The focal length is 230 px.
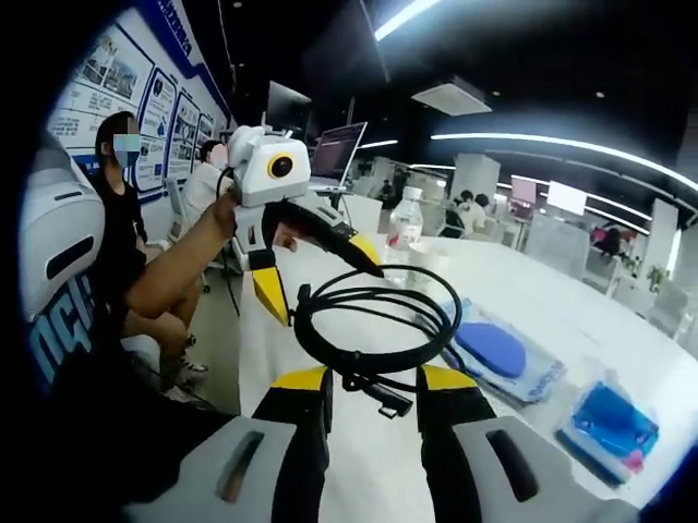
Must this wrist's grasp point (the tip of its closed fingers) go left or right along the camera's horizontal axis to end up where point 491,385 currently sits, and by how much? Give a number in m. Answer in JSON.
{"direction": "right", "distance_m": 0.117}

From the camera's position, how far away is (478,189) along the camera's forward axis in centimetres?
411.8

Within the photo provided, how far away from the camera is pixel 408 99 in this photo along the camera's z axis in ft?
11.415

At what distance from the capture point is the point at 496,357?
0.230 m

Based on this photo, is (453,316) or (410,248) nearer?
(453,316)

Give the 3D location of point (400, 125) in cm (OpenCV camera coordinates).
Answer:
(71.9, -320.7, 456.4)

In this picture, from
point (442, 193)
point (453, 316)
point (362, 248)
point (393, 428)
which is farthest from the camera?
point (442, 193)

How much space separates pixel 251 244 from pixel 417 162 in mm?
5293

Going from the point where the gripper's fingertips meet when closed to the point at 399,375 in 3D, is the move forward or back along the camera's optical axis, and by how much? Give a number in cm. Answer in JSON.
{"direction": "forward", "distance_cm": 8.7}

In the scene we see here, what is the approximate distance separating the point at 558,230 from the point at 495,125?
3317 millimetres

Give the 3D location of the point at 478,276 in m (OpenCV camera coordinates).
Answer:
(0.277, 0.026, 0.544)

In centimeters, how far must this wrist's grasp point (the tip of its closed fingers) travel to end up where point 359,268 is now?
11.7

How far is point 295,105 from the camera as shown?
141.1 centimetres

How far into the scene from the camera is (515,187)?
3128mm

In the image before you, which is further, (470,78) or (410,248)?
(470,78)

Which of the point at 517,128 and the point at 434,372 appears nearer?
the point at 434,372

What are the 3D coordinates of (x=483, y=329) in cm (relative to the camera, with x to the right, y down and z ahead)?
(15.8, 8.8, 28.4)

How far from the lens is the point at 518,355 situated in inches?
9.02

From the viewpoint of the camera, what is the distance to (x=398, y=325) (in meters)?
0.303

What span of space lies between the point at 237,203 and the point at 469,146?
5.092 m

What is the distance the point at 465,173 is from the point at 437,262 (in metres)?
4.775

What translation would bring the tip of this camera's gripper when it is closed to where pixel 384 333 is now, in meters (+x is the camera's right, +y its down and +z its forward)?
(0.008, 0.029, 0.151)

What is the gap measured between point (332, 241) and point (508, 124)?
4.552 m

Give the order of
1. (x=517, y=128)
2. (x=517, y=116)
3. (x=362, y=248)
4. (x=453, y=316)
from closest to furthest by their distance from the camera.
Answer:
(x=362, y=248)
(x=453, y=316)
(x=517, y=116)
(x=517, y=128)

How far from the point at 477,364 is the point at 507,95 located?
3854 mm

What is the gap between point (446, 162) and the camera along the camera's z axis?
14.731 feet

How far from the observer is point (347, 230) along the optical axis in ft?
0.763
